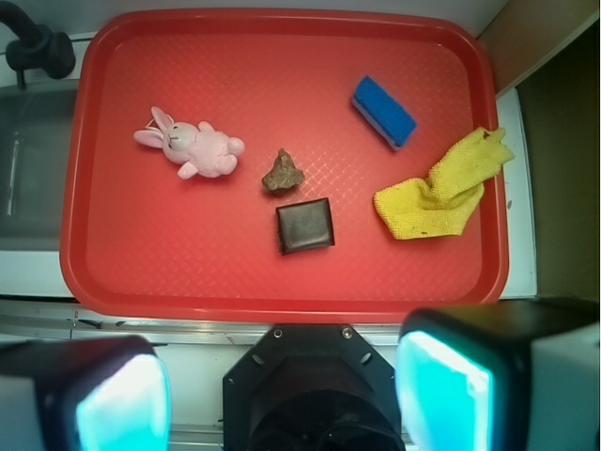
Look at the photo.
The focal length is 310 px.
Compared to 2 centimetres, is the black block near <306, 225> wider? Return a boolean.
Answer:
true
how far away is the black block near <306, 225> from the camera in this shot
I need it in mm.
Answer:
264
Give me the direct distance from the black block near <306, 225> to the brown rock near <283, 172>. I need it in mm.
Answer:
52
